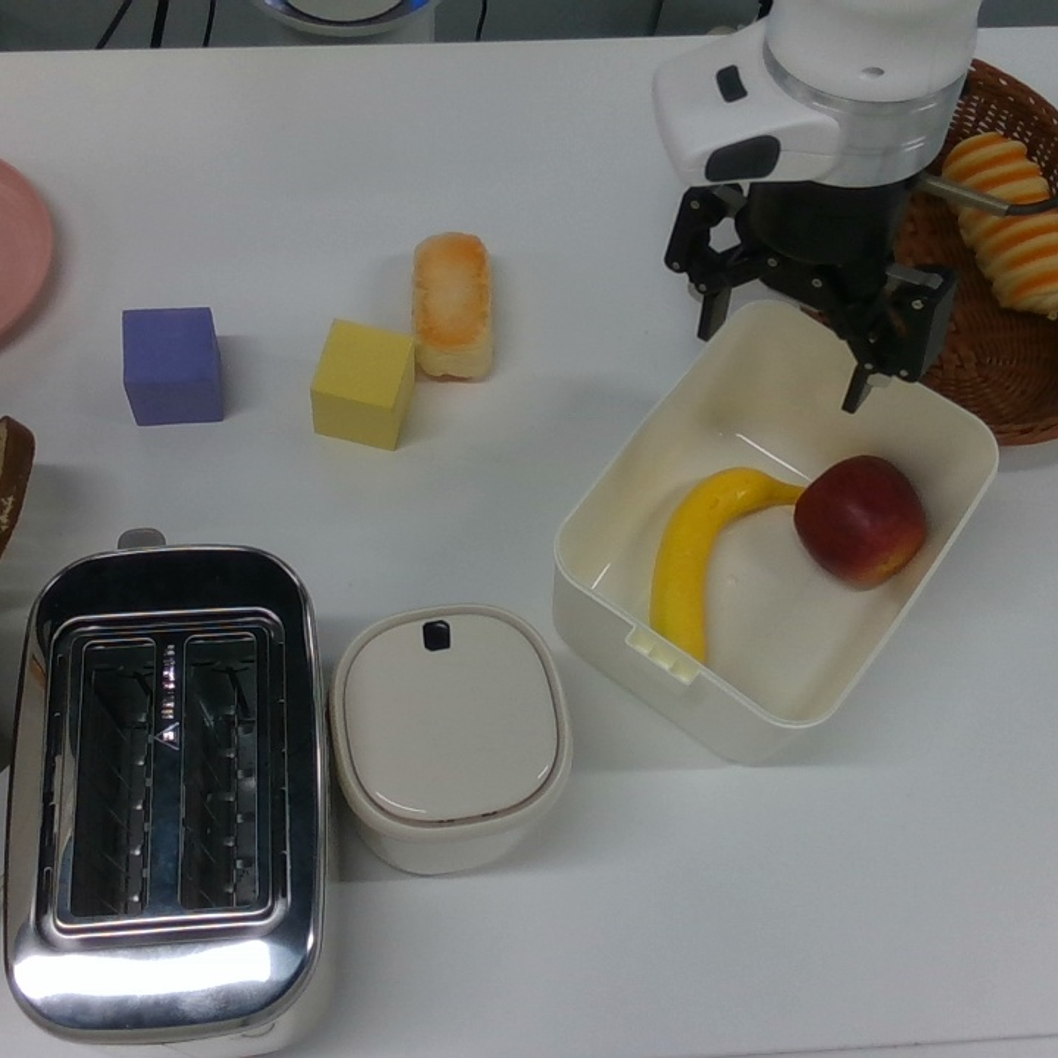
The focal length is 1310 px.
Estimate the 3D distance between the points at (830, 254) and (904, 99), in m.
0.094
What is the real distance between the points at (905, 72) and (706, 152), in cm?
8.5
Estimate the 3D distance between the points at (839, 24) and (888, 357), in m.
0.206
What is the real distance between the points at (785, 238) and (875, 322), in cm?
8.5
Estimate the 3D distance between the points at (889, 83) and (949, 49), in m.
0.026
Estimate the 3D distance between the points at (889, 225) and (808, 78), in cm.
10.3
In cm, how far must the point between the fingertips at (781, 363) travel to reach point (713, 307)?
5.2
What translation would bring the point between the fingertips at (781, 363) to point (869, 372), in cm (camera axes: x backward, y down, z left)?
4.7, 1.1, -3.5
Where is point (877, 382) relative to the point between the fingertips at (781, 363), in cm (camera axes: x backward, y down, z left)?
4.7, 1.6, -4.0
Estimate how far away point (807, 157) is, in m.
0.569
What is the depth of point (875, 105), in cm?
54.3
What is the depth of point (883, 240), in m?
0.626
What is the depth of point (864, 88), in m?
0.539
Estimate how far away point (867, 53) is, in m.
0.528
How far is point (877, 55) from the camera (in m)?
0.528
